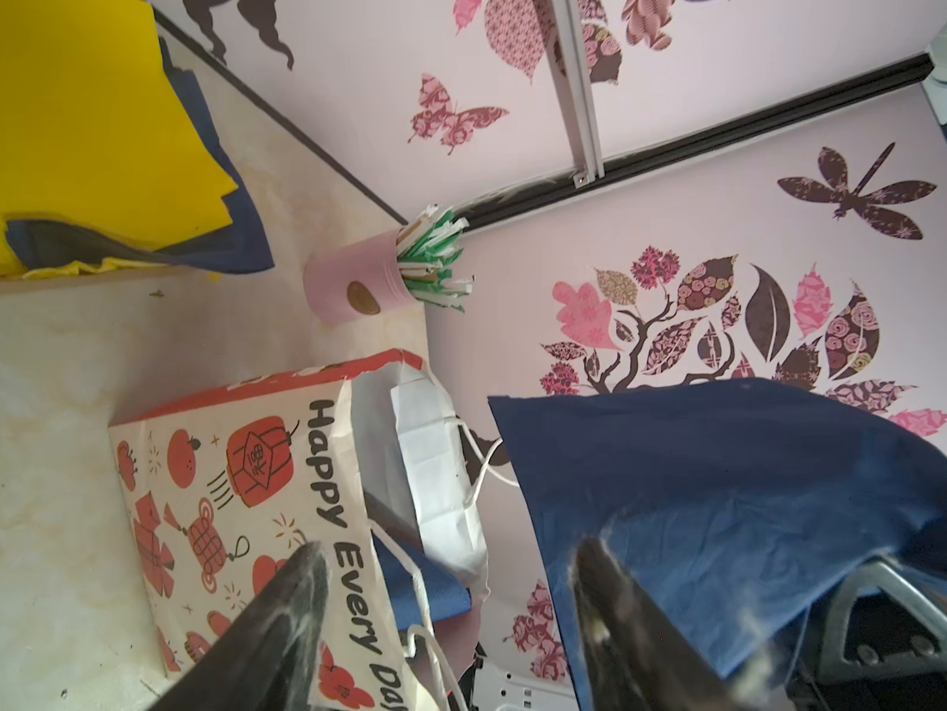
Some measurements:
How far do the arm's fingertips sit from the blue fabric at <447, 596> (centimeters)? Roughly is fine.
25
How far in front of the tool tip does the blue cloth at <743, 487> sit along the gripper's axis, ignoring sideways offset (centimeters)? Roughly is fine.
7
Is the gripper more to the left than the blue cloth at <743, 487> is? True or false?
True.
